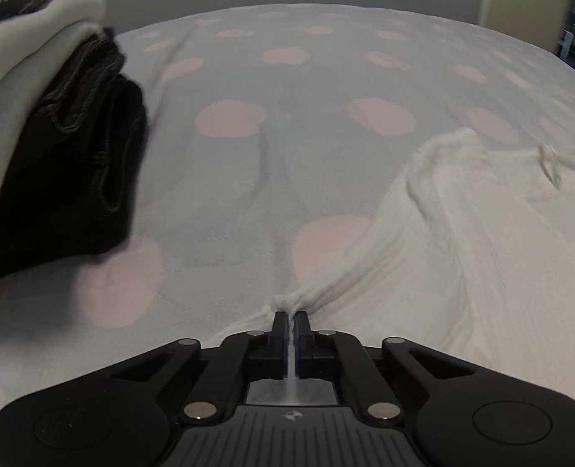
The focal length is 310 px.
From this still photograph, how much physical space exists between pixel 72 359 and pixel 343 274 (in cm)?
17.1

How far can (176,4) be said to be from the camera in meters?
1.158

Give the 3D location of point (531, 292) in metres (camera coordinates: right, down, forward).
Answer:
(0.162, 0.037, 0.158)

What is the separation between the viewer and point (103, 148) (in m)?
0.179

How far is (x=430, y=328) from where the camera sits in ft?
0.490

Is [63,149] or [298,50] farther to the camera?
[298,50]

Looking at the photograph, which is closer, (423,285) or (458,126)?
(423,285)

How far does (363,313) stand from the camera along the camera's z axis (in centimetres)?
15.6

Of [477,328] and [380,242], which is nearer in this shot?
[477,328]

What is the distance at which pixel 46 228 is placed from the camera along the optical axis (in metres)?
0.162

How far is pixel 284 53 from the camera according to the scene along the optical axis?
0.389 metres

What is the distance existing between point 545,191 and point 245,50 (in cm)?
42.7

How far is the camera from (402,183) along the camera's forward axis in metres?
0.217

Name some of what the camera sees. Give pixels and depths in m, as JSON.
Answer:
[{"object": "white ribbed shirt", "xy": [479, 250], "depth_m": 0.179}, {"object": "bed", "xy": [333, 70], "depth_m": 0.350}, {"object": "small white tag", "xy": [550, 166], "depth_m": 0.242}]

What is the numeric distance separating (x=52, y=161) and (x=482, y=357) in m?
0.268

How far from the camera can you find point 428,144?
0.235 m

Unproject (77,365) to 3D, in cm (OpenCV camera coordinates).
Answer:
(-12.6, 7.6, 14.2)

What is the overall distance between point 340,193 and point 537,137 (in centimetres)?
29.6
